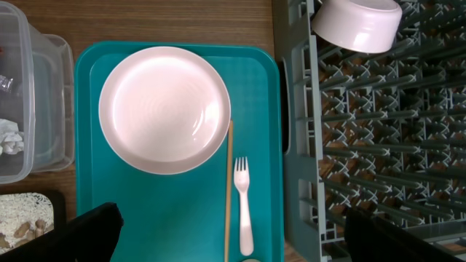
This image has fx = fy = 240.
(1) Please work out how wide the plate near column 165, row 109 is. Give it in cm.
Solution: 18.6
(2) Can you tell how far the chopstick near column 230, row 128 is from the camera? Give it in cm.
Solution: 37.6
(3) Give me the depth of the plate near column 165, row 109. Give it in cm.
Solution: 36.0
